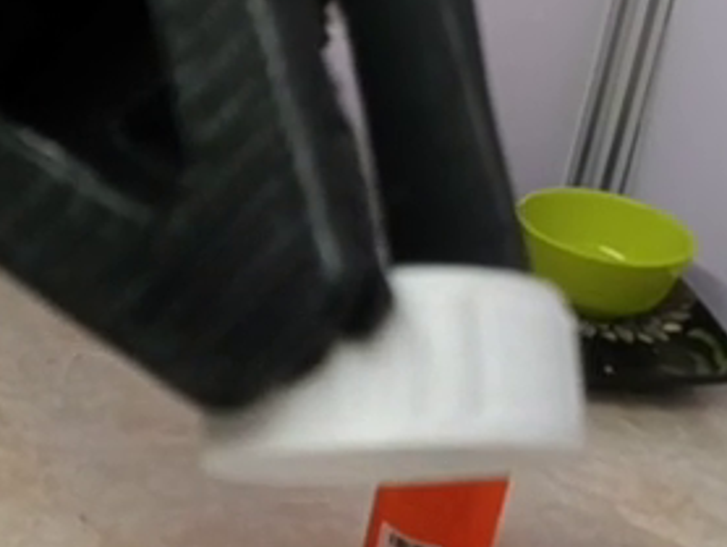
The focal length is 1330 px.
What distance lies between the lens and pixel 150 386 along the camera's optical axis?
67.0 centimetres

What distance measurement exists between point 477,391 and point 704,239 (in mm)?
863

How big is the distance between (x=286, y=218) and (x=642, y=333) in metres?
0.747

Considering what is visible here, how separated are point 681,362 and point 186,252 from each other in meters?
0.718

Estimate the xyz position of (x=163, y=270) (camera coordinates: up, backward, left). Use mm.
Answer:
(0, -92, 14)

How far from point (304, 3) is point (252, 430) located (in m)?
0.031

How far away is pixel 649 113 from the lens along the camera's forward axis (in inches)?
38.19

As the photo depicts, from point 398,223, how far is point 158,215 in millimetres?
35

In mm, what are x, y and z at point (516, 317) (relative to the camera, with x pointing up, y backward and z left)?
(-3, -95, -11)

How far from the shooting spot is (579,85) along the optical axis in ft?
3.203

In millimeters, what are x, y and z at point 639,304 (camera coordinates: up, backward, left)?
(-19, -811, -169)

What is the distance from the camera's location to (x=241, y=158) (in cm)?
9.0

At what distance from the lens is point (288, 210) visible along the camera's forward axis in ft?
0.291

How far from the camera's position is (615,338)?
801 millimetres

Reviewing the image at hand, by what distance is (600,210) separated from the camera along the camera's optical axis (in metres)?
0.872

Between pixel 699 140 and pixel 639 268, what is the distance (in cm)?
17.9

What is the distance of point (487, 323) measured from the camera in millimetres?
94

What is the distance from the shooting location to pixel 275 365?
0.289ft
